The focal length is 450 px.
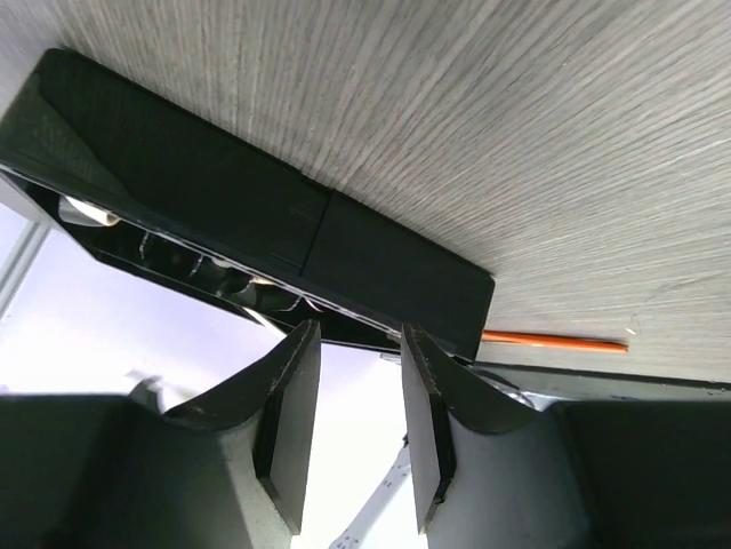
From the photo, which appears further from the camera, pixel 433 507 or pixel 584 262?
pixel 584 262

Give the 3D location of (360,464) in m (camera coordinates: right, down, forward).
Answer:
(-0.015, 0.417, 0.975)

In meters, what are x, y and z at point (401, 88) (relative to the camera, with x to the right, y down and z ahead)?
(0.010, -0.053, 0.128)

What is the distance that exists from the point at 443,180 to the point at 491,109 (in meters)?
0.047

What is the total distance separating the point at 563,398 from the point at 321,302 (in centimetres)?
50.2

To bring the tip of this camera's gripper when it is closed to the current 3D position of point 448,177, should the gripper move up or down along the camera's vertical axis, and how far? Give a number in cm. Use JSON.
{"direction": "up", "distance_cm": 5.4}

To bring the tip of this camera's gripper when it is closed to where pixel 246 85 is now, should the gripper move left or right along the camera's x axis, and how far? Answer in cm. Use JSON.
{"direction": "left", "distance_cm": 3.9}

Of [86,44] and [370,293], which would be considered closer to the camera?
[86,44]

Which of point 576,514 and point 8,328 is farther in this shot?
point 8,328

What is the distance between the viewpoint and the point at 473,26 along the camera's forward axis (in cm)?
10.0

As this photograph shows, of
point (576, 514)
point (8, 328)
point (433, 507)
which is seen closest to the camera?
point (576, 514)

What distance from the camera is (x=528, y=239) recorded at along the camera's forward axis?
0.630ft

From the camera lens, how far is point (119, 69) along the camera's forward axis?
0.171m

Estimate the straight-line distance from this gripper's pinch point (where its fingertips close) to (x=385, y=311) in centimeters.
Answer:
6.4

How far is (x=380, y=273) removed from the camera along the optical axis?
21.6cm

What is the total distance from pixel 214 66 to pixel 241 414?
0.124 meters

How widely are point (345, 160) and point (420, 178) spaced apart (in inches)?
1.24

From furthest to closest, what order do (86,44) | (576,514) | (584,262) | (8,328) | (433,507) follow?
(8,328) → (584,262) → (86,44) → (433,507) → (576,514)

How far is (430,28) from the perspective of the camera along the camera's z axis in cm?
10.4

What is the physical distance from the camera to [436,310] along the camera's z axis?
226 millimetres

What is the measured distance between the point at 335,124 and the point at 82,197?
9.7cm

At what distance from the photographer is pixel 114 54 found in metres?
0.162

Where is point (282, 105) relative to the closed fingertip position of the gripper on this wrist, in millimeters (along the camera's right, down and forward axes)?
(-27, -77, 8)

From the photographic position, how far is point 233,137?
0.631 ft

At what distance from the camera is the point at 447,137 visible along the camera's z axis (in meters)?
0.143

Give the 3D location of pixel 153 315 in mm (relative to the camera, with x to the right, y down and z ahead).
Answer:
(-417, 80, 869)

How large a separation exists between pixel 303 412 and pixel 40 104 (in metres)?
0.153
